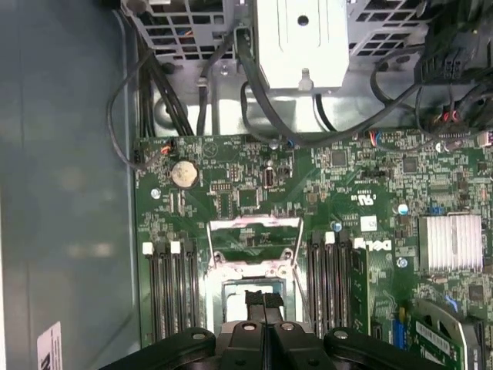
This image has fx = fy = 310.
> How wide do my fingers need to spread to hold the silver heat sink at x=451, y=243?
approximately 5.1 centimetres
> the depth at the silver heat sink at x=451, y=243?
approximately 23.9 centimetres
